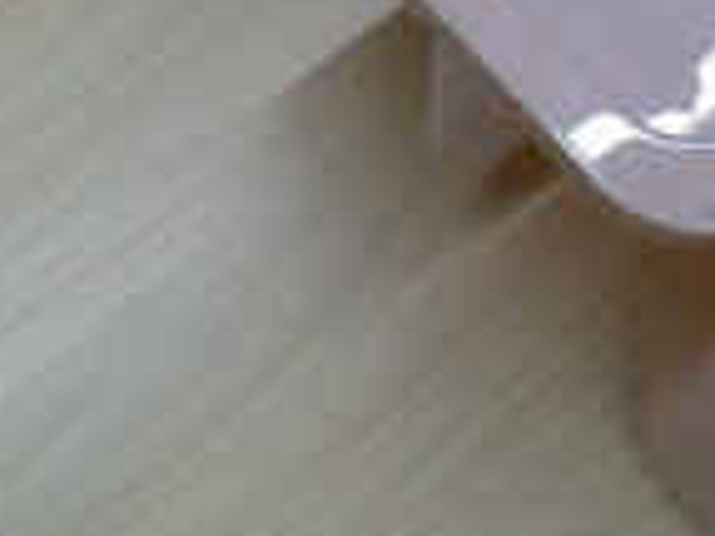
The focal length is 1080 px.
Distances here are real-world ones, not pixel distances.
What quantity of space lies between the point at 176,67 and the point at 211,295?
76 millimetres

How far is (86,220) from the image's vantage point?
32.9 cm

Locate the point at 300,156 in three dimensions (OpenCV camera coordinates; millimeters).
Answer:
(-19, -34, 335)

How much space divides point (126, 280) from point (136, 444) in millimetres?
50

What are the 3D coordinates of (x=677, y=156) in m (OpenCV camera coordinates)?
(0.063, -0.022, 0.225)

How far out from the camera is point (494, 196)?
0.333 metres

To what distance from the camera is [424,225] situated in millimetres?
331

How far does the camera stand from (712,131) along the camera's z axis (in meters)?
0.232

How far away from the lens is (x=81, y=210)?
33.0 centimetres

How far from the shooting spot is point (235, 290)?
1.065ft

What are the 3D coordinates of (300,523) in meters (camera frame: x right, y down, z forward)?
(-0.017, 0.074, 0.309)

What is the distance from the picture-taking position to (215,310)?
1.060 ft

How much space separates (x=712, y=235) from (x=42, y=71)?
222 millimetres

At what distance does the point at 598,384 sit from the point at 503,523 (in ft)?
0.159

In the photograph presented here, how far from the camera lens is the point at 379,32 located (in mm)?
346

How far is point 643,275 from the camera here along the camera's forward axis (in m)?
0.328

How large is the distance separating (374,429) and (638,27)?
0.134 metres

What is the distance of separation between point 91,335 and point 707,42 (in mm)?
187
